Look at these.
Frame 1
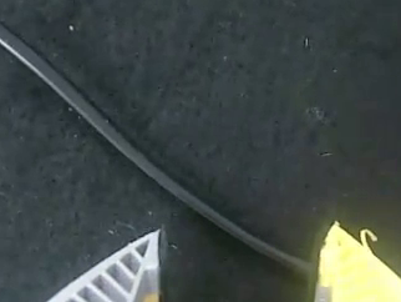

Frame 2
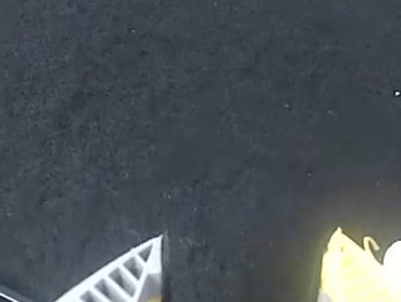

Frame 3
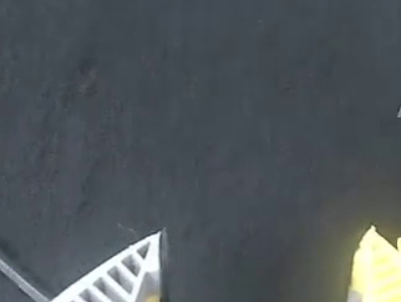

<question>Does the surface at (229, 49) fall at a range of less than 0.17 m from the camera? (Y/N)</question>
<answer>N</answer>
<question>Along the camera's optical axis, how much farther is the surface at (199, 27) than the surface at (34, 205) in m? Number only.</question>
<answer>0.04</answer>
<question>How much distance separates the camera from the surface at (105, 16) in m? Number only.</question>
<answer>0.23</answer>
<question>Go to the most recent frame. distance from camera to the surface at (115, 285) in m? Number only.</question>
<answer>0.10</answer>
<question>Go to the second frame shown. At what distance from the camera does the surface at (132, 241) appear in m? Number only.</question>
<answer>0.20</answer>
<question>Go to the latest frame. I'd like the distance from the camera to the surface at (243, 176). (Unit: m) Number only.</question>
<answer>0.21</answer>
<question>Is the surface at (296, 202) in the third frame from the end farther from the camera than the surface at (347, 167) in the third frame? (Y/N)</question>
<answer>N</answer>
